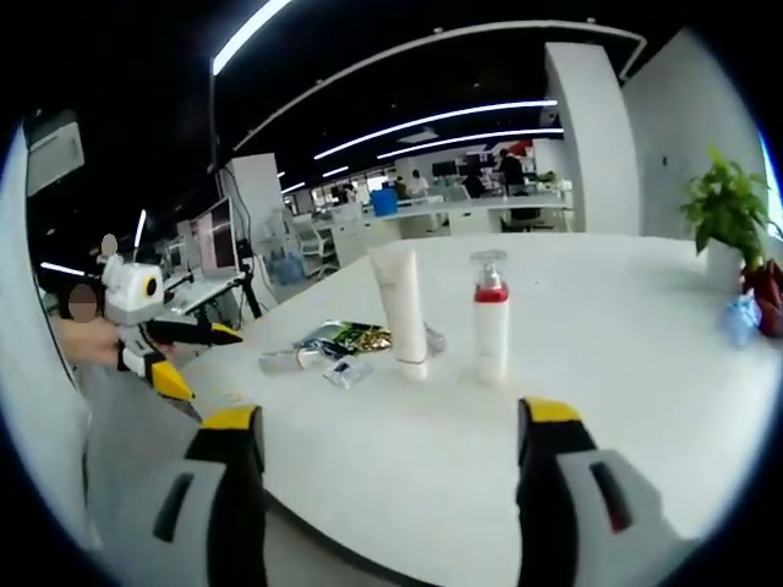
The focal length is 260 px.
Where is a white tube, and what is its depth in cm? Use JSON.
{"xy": [395, 274], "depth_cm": 29.0}
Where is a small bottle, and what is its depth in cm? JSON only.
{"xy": [491, 296], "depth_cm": 25.3}
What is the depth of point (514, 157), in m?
3.463
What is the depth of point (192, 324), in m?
0.260
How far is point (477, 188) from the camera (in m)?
3.844
